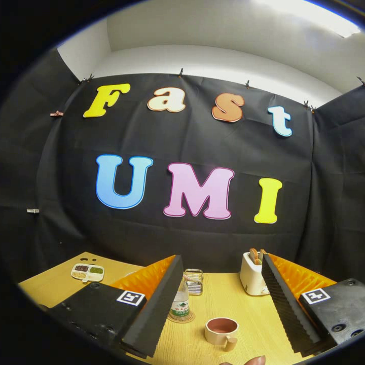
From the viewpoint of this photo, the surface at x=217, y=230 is 80.2 centimetres away.
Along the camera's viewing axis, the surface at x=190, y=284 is 57.9 centimetres out.
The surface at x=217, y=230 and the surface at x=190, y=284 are 34.5 centimetres apart.
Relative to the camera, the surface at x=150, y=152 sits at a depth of 86.1 centimetres.
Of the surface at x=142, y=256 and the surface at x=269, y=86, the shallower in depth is the surface at x=142, y=256.
